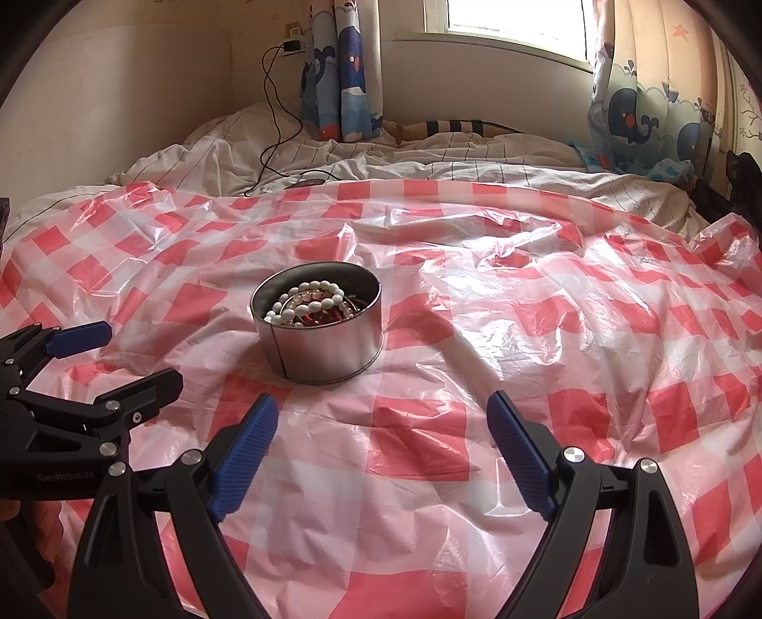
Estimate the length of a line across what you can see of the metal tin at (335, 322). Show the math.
Actual span ≈ 8.7 cm
Opposite edges: (256, 325), (381, 321)
Apparent span = √((381 - 256)² + (325 - 321)²) = 125 px
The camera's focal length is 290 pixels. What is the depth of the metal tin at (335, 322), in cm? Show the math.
Distance from the camera = focal length × actual span / apparent span = 290 × 8.7 / 125 = 20.2 cm
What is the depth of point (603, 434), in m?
0.144
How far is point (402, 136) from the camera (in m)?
0.775
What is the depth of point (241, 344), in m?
0.224
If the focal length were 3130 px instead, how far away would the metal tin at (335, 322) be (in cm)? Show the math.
Distance from the camera = focal length × actual span / apparent span = 3130 × 8.7 / 125 = 217.8 cm
